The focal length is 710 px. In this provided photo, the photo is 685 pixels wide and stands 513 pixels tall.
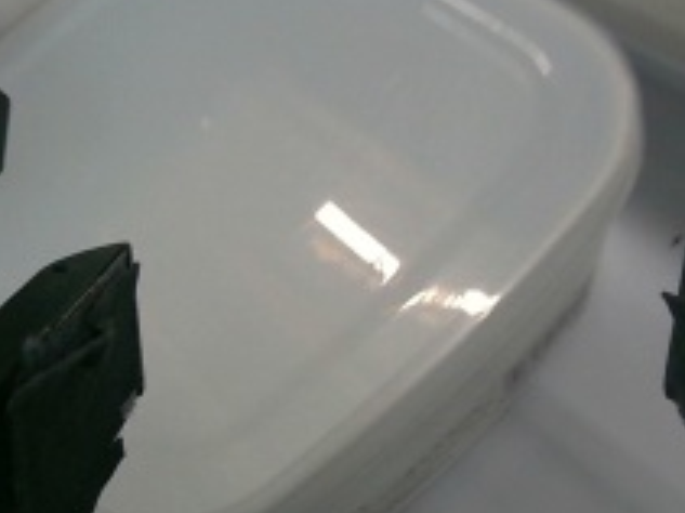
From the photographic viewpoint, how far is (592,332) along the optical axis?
6.18 inches

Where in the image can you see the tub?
(306,196)

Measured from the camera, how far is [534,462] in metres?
0.148

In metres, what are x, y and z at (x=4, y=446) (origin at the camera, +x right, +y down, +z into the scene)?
(-0.030, 0.017, 0.062)

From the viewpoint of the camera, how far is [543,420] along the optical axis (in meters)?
0.152

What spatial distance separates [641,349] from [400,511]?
63mm

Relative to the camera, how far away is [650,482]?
0.461 ft

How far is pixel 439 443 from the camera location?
15.5 centimetres

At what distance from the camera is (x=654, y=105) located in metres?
0.179

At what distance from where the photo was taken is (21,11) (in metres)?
0.270

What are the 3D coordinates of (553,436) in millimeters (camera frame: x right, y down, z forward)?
(45, 38, 149)

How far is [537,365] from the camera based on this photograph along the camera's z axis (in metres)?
0.157

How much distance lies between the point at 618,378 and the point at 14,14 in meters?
0.251
